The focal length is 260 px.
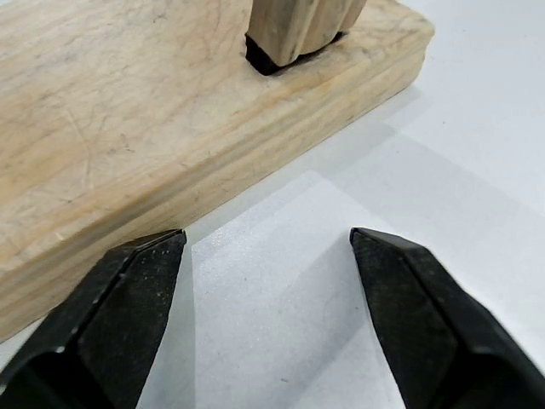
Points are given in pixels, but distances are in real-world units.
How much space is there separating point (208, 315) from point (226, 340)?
0.035 ft

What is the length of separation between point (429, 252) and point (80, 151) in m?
0.109

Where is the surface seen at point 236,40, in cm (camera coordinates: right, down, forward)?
(-1.4, -7.6, 10.8)

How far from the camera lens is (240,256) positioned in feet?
0.325

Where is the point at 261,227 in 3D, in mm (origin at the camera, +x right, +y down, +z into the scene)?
(-3, 2, 103)

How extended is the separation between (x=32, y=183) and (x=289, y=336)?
0.095 meters

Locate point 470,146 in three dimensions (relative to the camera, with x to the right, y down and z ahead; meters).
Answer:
(0.094, -0.035, 0.120)

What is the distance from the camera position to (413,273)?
0.201 ft

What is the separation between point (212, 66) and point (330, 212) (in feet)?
0.247

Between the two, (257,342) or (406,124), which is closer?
(257,342)

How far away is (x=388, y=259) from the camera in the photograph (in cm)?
7.1

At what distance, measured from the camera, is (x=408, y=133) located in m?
0.122

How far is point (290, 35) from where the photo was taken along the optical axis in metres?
0.092

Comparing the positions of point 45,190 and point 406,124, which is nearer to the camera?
point 45,190

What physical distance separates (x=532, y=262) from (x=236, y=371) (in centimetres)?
11.8

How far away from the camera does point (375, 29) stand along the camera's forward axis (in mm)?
114

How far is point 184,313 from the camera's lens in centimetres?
9.1

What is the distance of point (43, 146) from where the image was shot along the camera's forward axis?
0.087 meters

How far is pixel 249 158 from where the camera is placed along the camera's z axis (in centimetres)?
10.1

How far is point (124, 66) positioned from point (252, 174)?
65 mm
